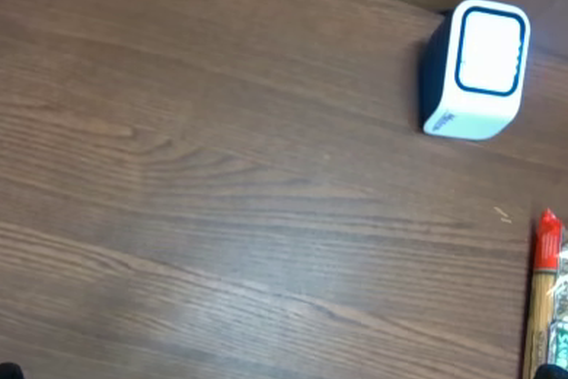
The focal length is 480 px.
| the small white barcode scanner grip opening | 0.107 metres |
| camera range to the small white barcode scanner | 0.478 metres |
